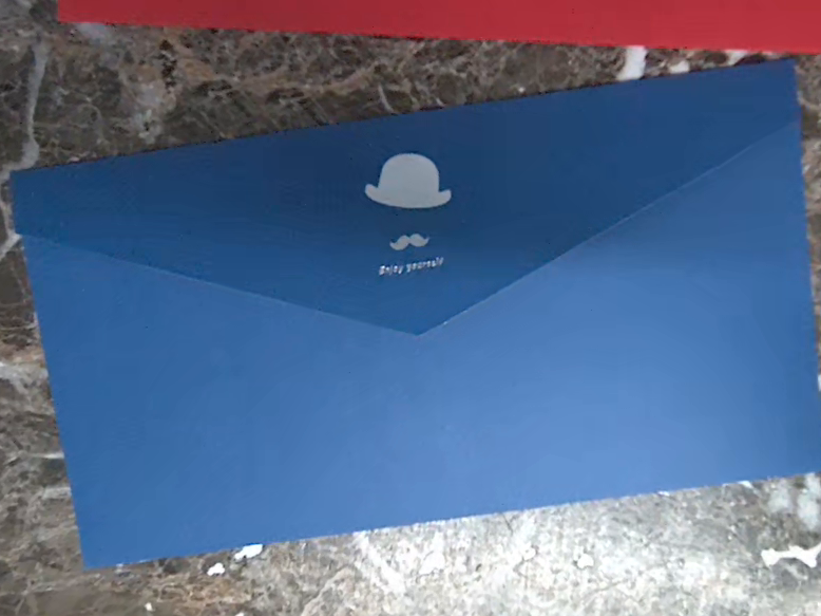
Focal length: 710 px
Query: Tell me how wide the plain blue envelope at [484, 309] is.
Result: around 10.9 cm
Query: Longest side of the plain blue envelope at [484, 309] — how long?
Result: around 21.9 cm
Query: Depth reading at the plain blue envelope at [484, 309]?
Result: around 20.3 cm
